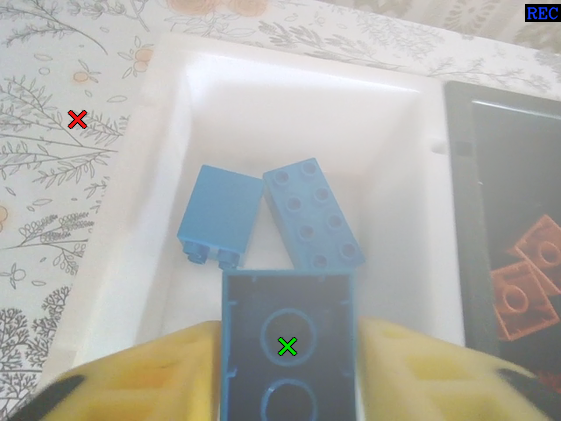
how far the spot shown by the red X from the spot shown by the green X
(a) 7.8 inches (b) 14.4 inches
a
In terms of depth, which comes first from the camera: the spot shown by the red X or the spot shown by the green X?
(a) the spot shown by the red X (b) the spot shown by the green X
b
